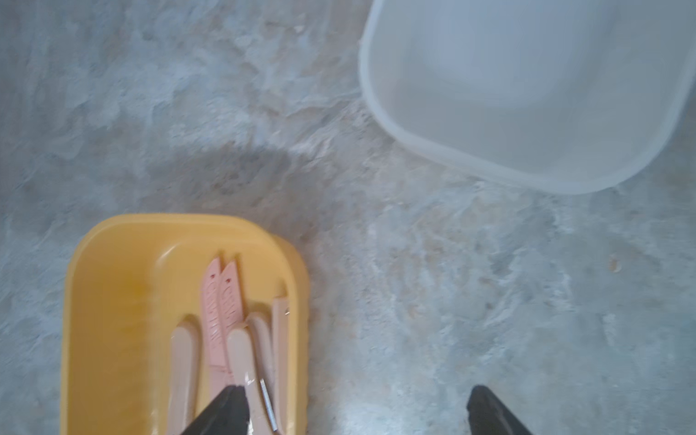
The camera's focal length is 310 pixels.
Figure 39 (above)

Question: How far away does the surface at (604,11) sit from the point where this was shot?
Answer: about 0.218 meters

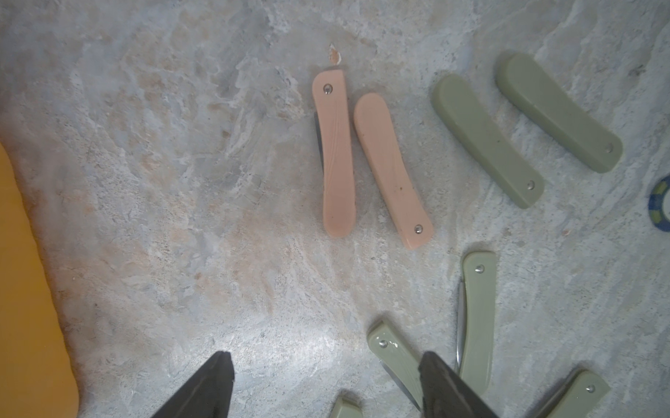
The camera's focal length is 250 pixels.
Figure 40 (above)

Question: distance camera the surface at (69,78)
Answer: about 0.160 meters

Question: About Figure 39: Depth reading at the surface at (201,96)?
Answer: about 0.278 meters

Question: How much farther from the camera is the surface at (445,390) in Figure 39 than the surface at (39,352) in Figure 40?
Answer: 0.090 meters

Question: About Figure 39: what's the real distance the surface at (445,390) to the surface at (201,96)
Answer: about 0.304 meters

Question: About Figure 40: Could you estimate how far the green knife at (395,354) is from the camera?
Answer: about 0.172 meters

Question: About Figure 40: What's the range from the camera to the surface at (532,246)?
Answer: about 0.186 meters

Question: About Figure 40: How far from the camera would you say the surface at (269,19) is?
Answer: about 0.167 meters

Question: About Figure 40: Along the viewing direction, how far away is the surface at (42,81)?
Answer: about 0.159 meters

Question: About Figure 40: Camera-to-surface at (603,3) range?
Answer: about 0.182 meters

